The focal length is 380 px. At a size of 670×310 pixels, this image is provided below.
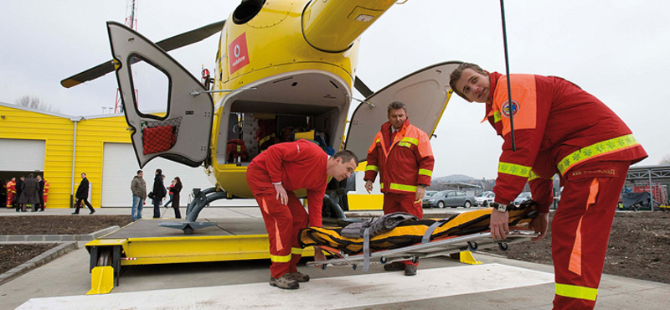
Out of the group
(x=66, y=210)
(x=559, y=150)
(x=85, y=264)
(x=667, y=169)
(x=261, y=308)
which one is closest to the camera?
(x=559, y=150)

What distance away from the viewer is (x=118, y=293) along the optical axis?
118 inches

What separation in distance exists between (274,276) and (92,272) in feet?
4.79

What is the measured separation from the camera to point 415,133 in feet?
12.6

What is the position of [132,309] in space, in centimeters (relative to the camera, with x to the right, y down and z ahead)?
(-137, 104, 257)

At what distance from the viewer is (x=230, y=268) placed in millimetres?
4105

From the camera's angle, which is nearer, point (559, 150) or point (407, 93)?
point (559, 150)

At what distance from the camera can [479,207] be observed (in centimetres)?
2702

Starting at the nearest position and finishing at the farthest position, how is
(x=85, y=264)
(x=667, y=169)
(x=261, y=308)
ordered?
(x=261, y=308), (x=85, y=264), (x=667, y=169)

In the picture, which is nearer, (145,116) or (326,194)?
(145,116)

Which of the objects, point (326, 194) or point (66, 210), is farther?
point (66, 210)

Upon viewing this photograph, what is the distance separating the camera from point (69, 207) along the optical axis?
17.9 metres

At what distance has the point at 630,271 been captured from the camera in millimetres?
3949

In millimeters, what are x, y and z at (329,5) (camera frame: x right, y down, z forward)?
(-45, -1246, 3170)

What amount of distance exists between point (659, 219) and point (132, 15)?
87.3 feet

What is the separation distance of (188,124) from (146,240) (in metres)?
1.41

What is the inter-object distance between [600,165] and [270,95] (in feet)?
11.8

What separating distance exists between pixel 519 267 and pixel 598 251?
266 centimetres

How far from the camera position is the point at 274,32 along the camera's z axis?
3.97 meters

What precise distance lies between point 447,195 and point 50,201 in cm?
2167

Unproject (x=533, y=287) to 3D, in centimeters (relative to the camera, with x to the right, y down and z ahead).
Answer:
(166, 111, 318)

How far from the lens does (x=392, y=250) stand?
2.46m

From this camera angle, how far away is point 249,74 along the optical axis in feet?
13.6
